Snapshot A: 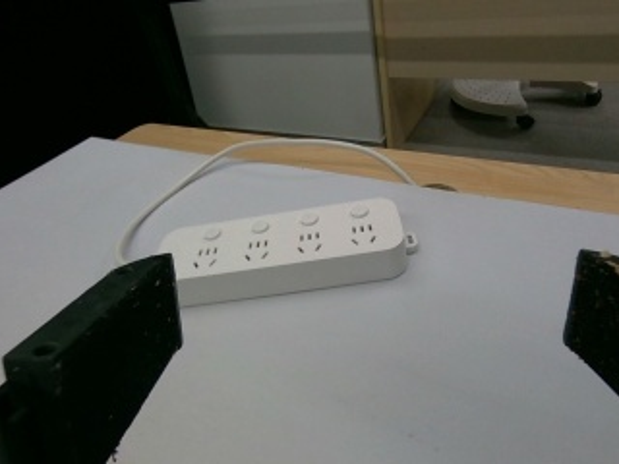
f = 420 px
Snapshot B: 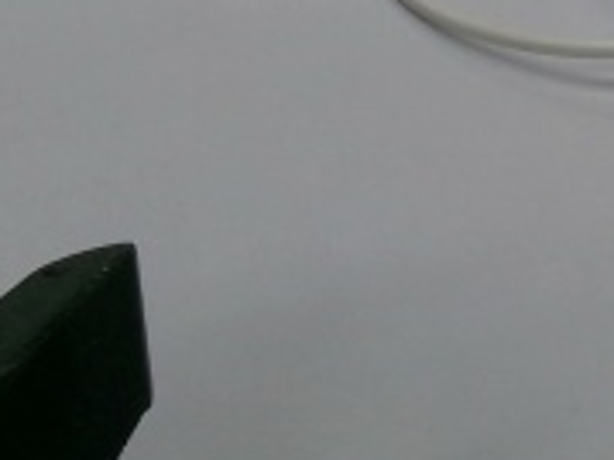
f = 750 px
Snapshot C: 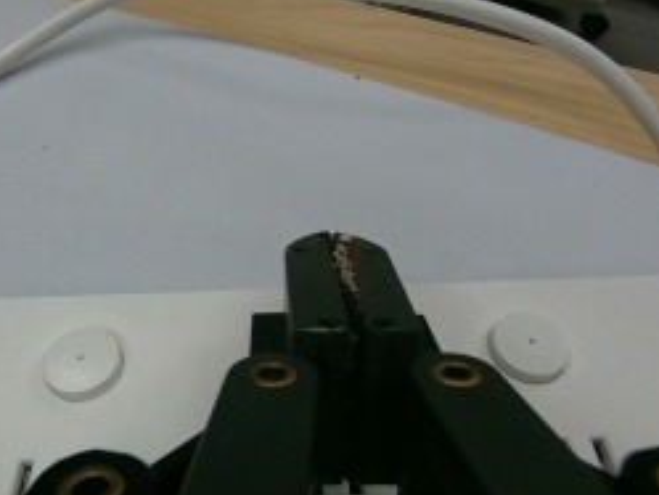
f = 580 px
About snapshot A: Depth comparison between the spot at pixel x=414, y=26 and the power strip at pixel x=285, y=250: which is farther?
the spot at pixel x=414, y=26
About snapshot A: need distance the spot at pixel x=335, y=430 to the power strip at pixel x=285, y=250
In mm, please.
around 135 millimetres
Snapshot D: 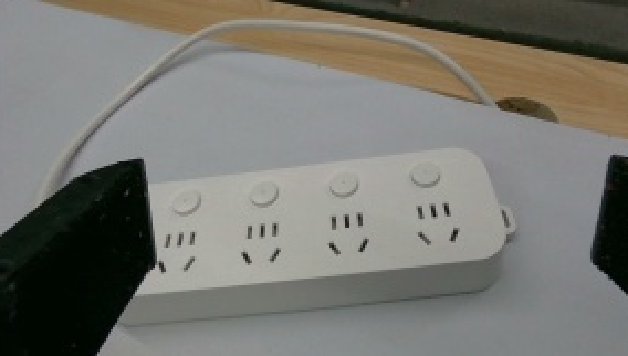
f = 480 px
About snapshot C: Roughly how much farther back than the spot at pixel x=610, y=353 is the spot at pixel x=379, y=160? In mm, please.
around 85 millimetres
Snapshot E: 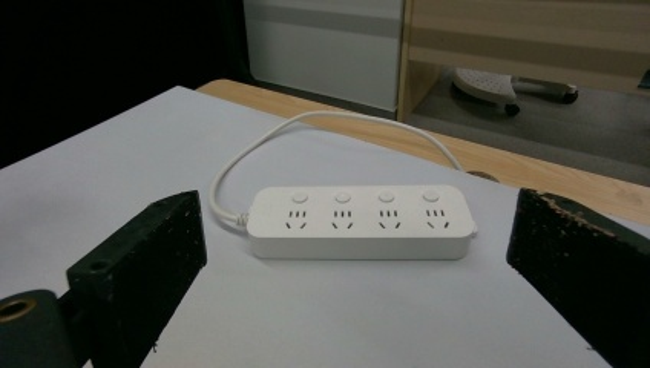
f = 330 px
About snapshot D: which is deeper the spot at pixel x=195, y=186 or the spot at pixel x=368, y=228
the spot at pixel x=195, y=186
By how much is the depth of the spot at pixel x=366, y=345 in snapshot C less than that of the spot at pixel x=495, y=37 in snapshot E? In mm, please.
1150 millimetres
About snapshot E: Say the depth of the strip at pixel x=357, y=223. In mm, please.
around 294 millimetres
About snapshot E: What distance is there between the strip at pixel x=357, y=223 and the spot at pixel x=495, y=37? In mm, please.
around 1250 millimetres
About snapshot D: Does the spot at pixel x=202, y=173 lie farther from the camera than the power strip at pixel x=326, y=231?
yes
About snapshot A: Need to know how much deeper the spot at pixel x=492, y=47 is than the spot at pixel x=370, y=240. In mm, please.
around 950 millimetres
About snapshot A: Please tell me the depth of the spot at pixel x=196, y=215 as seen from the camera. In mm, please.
around 446 millimetres
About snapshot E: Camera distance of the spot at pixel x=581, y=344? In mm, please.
around 233 millimetres
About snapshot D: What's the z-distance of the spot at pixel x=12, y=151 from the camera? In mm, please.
around 357 millimetres
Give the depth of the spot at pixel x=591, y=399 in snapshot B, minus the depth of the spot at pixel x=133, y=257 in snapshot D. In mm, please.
99 millimetres
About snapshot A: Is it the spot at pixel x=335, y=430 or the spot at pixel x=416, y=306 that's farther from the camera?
the spot at pixel x=416, y=306
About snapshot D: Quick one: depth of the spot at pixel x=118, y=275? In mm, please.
around 80 millimetres
